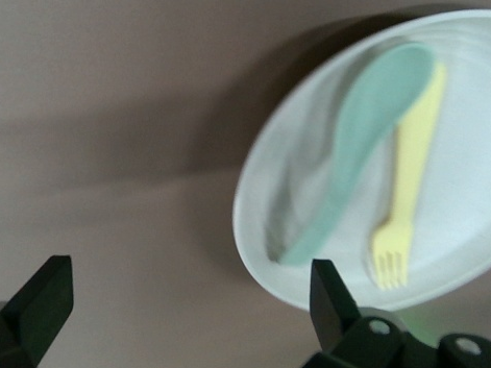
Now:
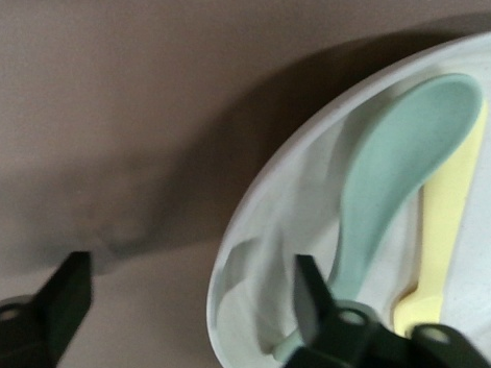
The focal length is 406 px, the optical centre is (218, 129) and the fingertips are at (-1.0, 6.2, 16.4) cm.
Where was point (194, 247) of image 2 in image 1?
[217, 173]
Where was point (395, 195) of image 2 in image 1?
[374, 133]
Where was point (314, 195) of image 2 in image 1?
[314, 133]
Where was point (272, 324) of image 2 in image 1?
[277, 237]
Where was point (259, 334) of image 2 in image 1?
[267, 244]
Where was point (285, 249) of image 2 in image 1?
[290, 177]
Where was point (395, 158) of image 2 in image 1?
[374, 106]
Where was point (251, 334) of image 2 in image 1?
[262, 243]
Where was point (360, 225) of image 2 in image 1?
[347, 157]
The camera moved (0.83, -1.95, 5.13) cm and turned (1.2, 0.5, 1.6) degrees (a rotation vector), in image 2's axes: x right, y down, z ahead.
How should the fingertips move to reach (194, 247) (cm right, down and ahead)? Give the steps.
Match in image 1: (217, 173)
Lens distortion: small
With the camera's turn undone = (217, 173) rotated by (-1.2, -0.5, -1.6) degrees = (215, 182)
Disparity in y = 182 - 247 = -65 px
Pixels from centre = 182 - 129 = 53 px
Depth = (focal length * move down - pixels from centre * move ahead) / disparity = (406 * (-1.95) - 53 * 5.13) / (-65) = (-791.7 - 271.89) / (-65) = -1063.59 / (-65) = 16.4 cm
Right of the camera = (x - centre x) * depth / focal length = (194 - 218) * 16.4 / 406 = -1.0 cm
Down from the camera = (y - centre y) * depth / focal length = (247 - 129) * 16.4 / 406 = 4.8 cm
Offset = (right, down, depth) - fingertips = (-1.0, 4.8, 16.4) - (-1.0, 6.2, 16.4) = (0.0, -1.4, 0.0) cm
Between the fingers? maybe
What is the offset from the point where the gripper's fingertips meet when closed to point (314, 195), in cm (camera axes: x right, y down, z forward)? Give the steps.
Match in image 1: (314, 133)
Lens distortion: small
With the camera's turn undone = (314, 133) rotated by (-1.2, -0.5, -1.6) degrees = (310, 139)
Disparity in y = 139 - 195 = -56 px
Pixels from centre = 139 - 129 = 10 px
Depth = (focal length * move down - pixels from centre * move ahead) / disparity = (406 * (-1.95) - 10 * 5.13) / (-56) = (-791.7 - 51.3) / (-56) = -843 / (-56) = 15.1 cm
Right of the camera = (x - centre x) * depth / focal length = (314 - 218) * 15.1 / 406 = 3.6 cm
Down from the camera = (y - centre y) * depth / focal length = (195 - 129) * 15.1 / 406 = 2.5 cm
Offset = (right, down, depth) - fingertips = (3.6, 2.5, 15.1) - (-1.0, 6.2, 16.4) = (4.6, -3.7, -1.3) cm
Between the fingers? no
